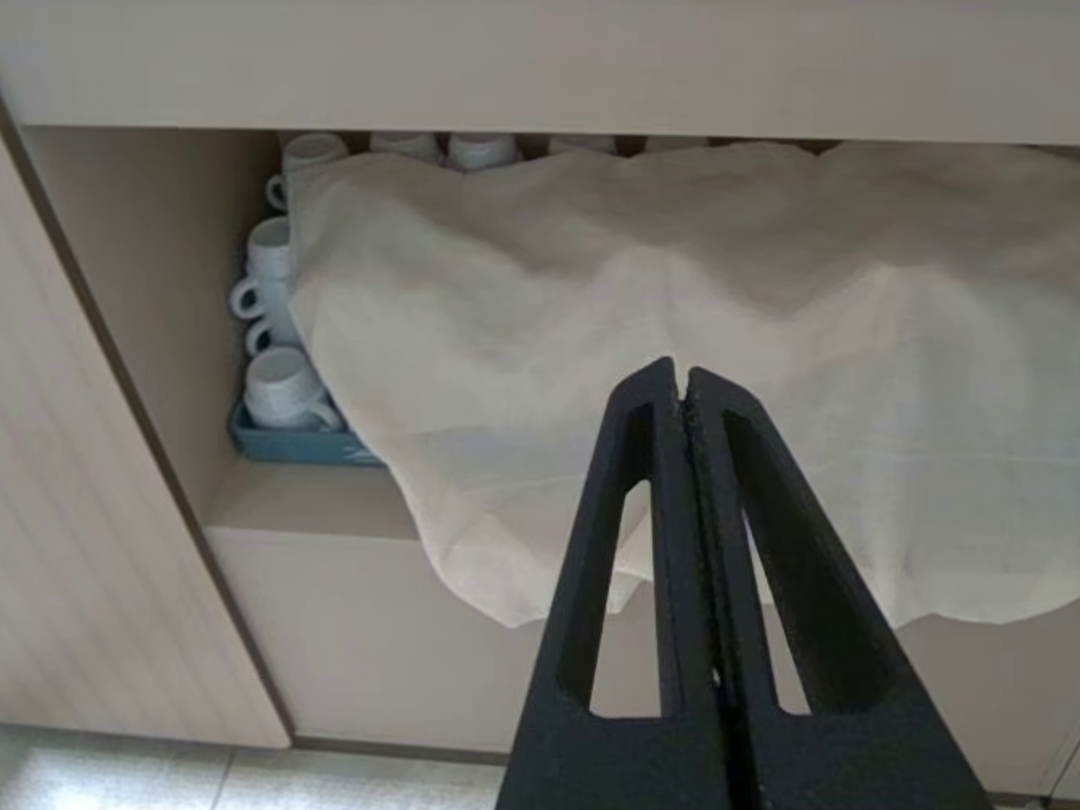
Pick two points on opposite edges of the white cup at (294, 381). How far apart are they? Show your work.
Physical size: about 7.0 cm
Endpoints: (294, 349), (294, 428)
Size in the image = 428 - 349 = 79 px
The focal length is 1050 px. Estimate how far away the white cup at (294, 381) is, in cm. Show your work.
Distance from the camera = focal length * physical size / size in the image = 1050 * 7.0 / 79 = 93.0 cm
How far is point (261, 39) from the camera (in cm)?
58.5
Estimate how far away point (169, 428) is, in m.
0.85
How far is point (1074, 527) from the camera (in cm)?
83.8
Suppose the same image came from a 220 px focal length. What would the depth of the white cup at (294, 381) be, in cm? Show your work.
Distance from the camera = focal length * physical size / size in the image = 220 * 7.0 / 79 = 19.5 cm
